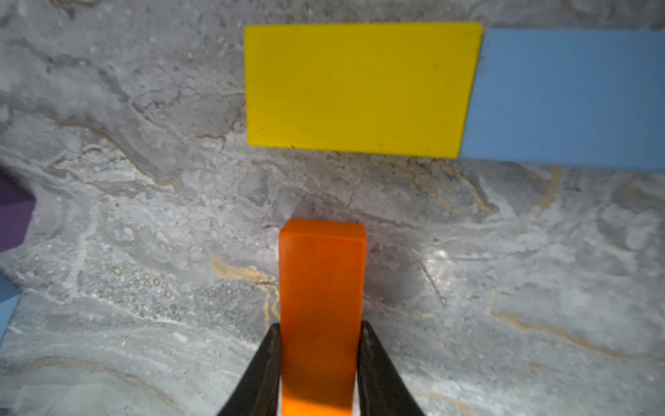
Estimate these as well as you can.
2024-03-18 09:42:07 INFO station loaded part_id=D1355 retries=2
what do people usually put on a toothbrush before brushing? toothpaste
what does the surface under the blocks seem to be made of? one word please marble
Nearer to camera: the surface at (392,167), or the faintly glossy marble-patterned tabletop at (125,251)? Reply in plain English. The surface at (392,167) sits closer.
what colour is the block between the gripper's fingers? it's orange.
need distance the faintly glossy marble-patterned tabletop at (125,251) to the surface at (517,352)
Measure in centimetres. No need to be exact. Reply in plain English. Around 16cm.
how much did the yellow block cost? can't tell from the photo
Where along the depth axis is the matt yellow block at (360,87), counting from the camera in centimetres? No need to be exact. Reply in plain English. Around 6cm.
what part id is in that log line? D1355
How far is the surface at (348,338) from where the picture was taken in centimetres? No need to be exact. Reply in plain English. Estimated at 8cm.
